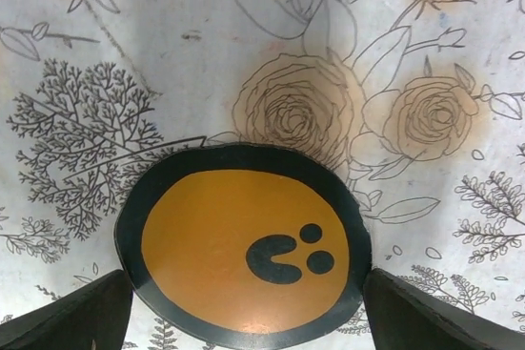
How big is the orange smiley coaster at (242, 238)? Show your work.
Physical size ~ 8.9 cm
Edges: (117, 247), (370, 247)
Apparent size = 370 - 117 = 253 px
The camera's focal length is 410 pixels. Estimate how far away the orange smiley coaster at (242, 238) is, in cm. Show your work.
Depth = focal length * physical size / apparent size = 410 * 8.9 / 253 = 14.4 cm
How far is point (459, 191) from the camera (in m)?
0.136
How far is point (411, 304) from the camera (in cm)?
10.8
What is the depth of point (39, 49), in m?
0.118
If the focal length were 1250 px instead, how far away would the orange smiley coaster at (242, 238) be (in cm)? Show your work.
Depth = focal length * physical size / apparent size = 1250 * 8.9 / 253 = 44.0 cm
